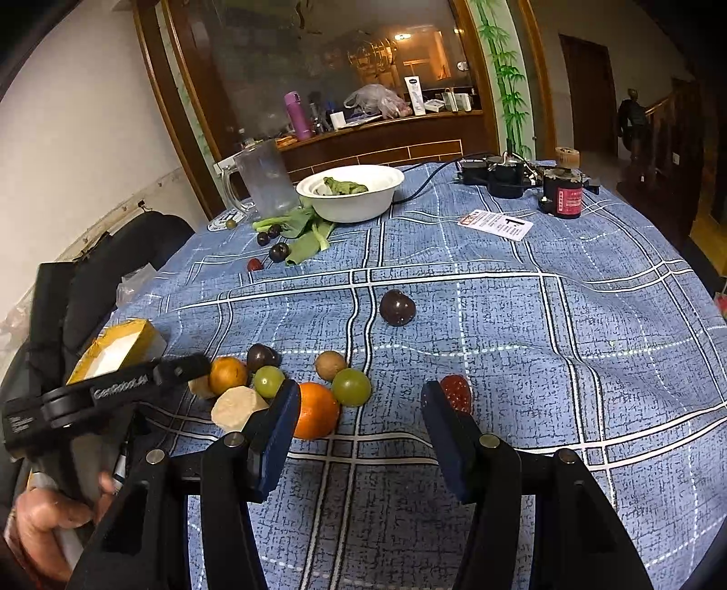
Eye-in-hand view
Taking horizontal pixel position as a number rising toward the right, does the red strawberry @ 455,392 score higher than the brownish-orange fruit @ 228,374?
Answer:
yes
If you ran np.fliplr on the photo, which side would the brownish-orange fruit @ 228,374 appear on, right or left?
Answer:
right
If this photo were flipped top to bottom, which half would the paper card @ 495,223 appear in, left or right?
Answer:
right
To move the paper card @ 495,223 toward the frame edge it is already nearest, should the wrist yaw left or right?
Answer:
left
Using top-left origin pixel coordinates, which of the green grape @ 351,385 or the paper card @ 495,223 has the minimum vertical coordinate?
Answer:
the paper card
